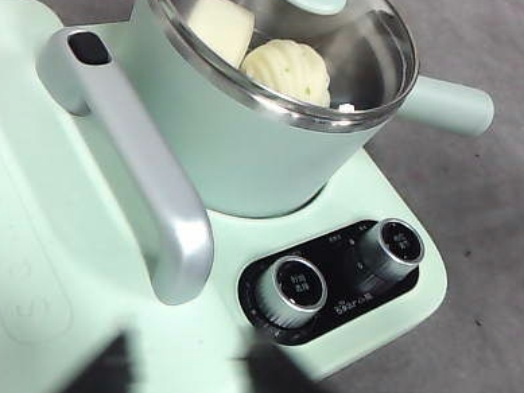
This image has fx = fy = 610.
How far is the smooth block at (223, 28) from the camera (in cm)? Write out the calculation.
Actual size ≈ 3.6 cm
Edges: (193, 11), (249, 43)
Size in the image = √((249 − 193)² + (43 − 11)²) = 64 px
Distance = focal length × actual size / size in the image = 610 × 3.6 / 64 = 34.3 cm
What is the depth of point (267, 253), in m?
0.339
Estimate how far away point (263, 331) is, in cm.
30.8
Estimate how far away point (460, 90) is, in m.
0.393
